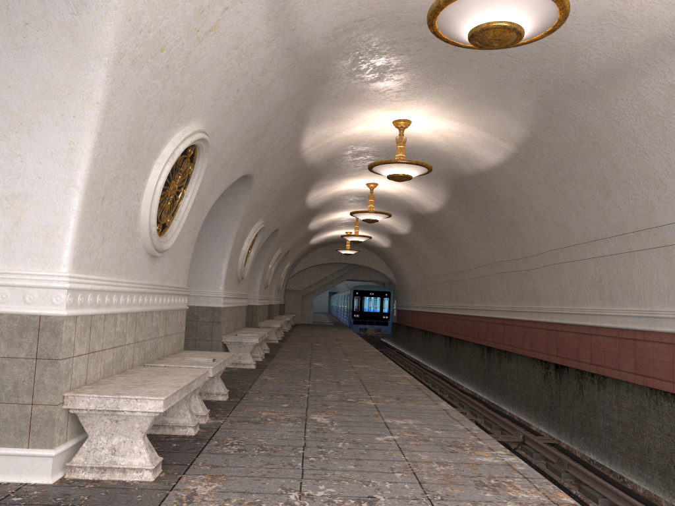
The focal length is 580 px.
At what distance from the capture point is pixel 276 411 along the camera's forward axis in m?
5.94

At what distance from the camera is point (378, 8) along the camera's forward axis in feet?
17.9

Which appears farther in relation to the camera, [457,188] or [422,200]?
[422,200]

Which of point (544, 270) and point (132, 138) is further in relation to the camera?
point (544, 270)

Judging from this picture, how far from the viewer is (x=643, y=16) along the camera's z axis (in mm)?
4935

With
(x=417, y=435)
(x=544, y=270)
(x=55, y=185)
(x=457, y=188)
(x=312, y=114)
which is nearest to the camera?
(x=55, y=185)

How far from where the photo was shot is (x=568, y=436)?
30.9 feet

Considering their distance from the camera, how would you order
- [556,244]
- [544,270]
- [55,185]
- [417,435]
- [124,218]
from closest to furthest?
[55,185], [124,218], [417,435], [556,244], [544,270]

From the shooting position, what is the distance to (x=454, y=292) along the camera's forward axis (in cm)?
1706

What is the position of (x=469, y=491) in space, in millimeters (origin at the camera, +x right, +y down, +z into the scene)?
(819, 1481, 3622)

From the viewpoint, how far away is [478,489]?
369cm

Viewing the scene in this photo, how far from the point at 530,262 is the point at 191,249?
6673 mm

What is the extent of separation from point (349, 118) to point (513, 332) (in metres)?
6.01

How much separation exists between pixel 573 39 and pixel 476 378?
1060 cm

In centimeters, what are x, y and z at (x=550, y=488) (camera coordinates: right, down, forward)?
(138, 152, 377)

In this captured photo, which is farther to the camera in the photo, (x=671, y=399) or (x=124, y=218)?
(x=671, y=399)

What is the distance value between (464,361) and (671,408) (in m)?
9.40

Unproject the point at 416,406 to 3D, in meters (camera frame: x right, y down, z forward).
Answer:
(0.91, 1.75, 6.66)

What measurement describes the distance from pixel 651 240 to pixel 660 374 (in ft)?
5.20

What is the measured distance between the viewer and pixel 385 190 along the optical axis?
14665 millimetres

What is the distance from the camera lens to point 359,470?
3965 mm

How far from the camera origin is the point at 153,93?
158 inches

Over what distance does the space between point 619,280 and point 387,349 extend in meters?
19.5
